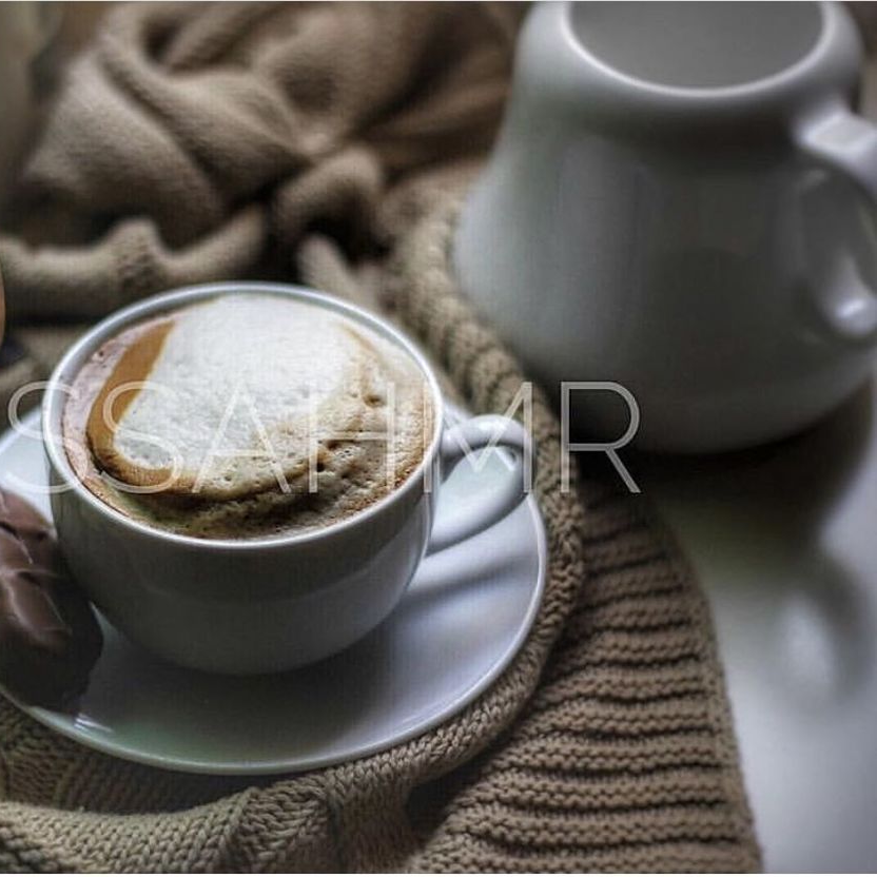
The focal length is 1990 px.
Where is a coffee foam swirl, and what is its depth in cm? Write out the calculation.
Position in the image: (246, 416)
Edge pixels: (63, 427), (429, 409)
Size in pixels = √((429 - 63)² + (427 - 409)²) = 366 px
Actual size ≈ 8.4 cm
Distance = focal length × actual size / size in pixels = 1990 × 8.4 / 366 = 45.7 cm
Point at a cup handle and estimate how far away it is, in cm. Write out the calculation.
Position in the image: (492, 498)
Edge pixels: (447, 547), (502, 416)
Size in pixels = √((502 - 447)² + (547 - 416)²) = 142 px
Actual size ≈ 3.4 cm
Distance = focal length × actual size / size in pixels = 1990 × 3.4 / 142 = 47.6 cm
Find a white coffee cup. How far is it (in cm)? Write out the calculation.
Position in the image: (277, 569)
Edge pixels: (61, 550), (521, 499)
Size in pixels = √((521 - 61)² + (550 - 499)²) = 463 px
Actual size ≈ 10.4 cm
Distance = focal length × actual size / size in pixels = 1990 × 10.4 / 463 = 44.7 cm
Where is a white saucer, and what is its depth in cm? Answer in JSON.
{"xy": [325, 696], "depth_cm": 46.7}
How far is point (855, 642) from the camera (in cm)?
49.1
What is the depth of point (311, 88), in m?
0.614
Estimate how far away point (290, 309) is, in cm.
49.1
